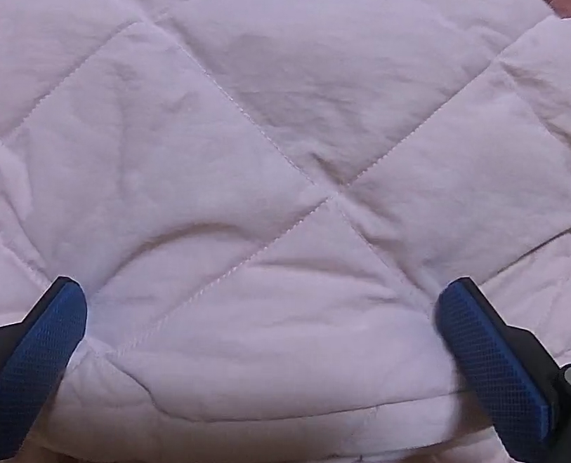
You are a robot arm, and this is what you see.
Input: Check: the point at (532, 170) nearer than 2 inches to camera? Reply YES or NO.
Output: NO
Input: How far away does the point at (209, 224) sit from the point where this was shot in inches?
Output: About 4.0 inches
Input: Could you estimate how far the point at (338, 229) is from the camera in inches?
Output: About 4.1 inches
Input: what depth is the point at (365, 58) at
[inches]
Output: About 4.3 inches
Input: Give me the range from the camera to the point at (172, 214). [inches]
Output: About 3.9 inches
Input: Tell me the distance from the camera to the point at (279, 236). [inches]
Output: About 4.0 inches
Input: what depth is the point at (310, 446) at
[inches]
Output: About 3.8 inches
